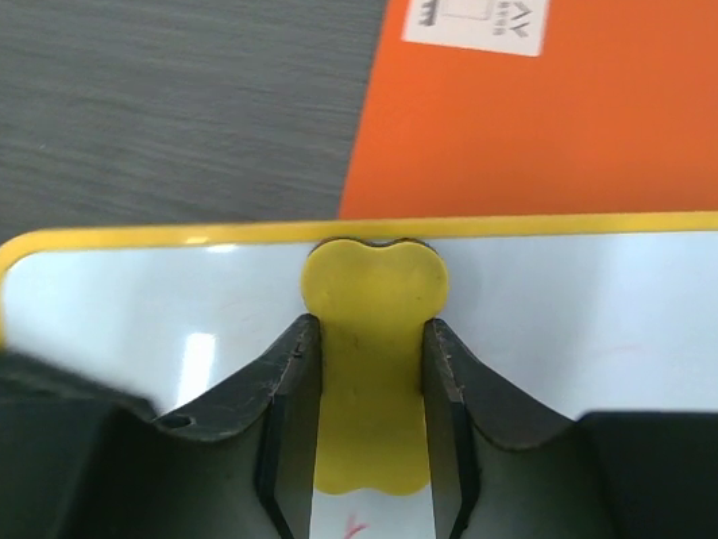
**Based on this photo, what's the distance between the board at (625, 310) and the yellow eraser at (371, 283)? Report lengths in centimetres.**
~7 centimetres

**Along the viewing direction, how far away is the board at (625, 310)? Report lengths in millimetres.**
~144 millimetres

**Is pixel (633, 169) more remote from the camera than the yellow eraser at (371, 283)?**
Yes

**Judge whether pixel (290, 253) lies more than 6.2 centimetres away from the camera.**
Yes

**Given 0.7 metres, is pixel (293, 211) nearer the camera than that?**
Yes

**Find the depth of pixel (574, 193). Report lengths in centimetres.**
~27 centimetres

